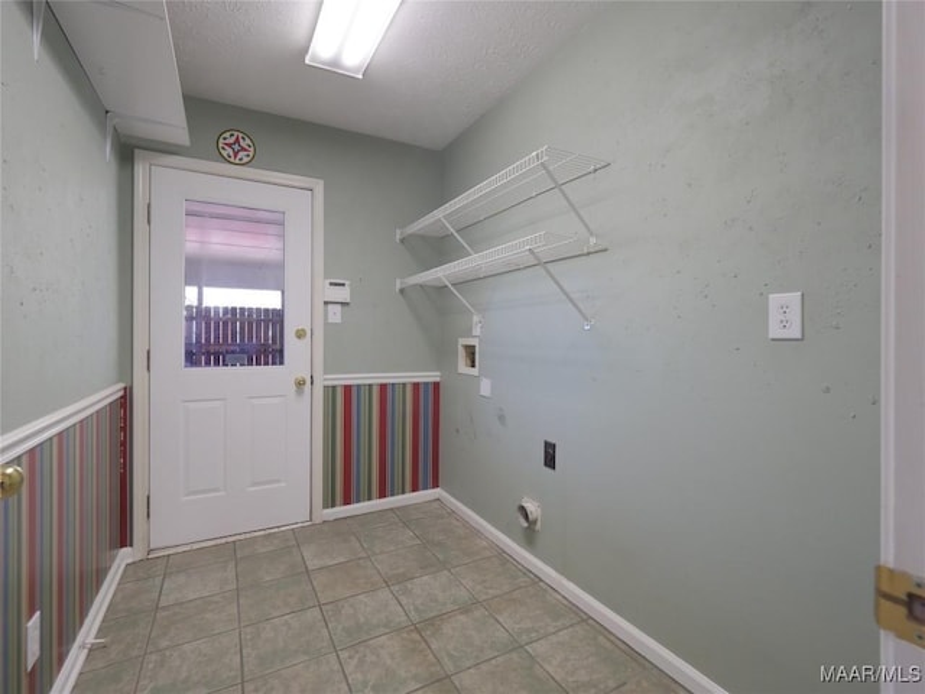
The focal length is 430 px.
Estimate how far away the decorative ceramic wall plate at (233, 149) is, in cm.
254.7
